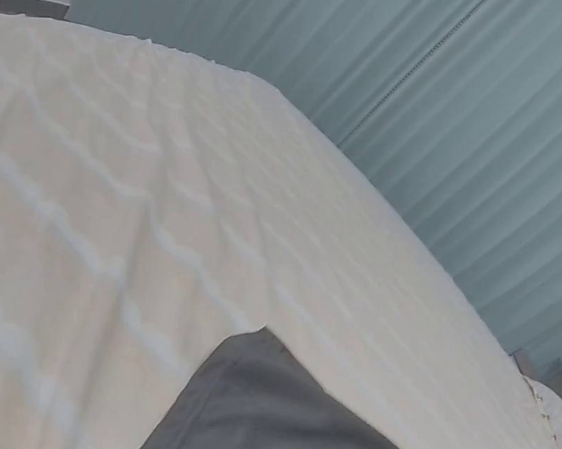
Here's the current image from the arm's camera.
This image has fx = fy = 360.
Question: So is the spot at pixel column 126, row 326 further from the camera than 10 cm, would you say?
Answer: Yes.

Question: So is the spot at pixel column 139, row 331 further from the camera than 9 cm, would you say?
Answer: Yes.

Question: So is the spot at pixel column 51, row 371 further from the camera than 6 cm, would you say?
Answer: Yes.

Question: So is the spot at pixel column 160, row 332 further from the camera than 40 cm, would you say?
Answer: No.

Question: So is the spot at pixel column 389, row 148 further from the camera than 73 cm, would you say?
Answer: Yes.

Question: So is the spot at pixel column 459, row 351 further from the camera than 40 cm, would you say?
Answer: Yes.

